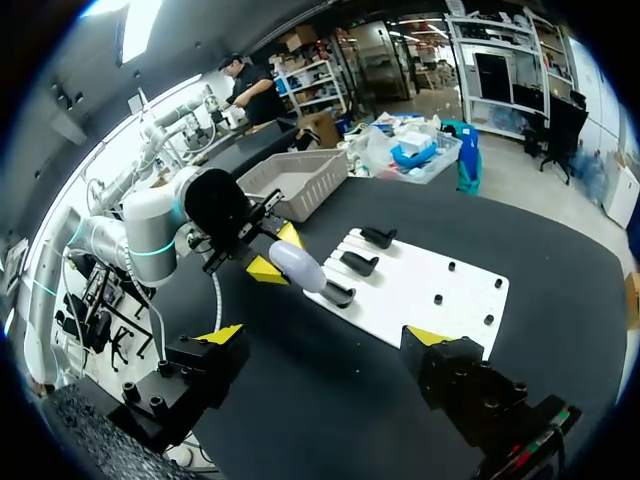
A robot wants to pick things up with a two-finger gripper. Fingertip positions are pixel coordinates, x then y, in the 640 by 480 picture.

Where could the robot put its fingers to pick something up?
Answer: [[349, 286], [371, 253]]

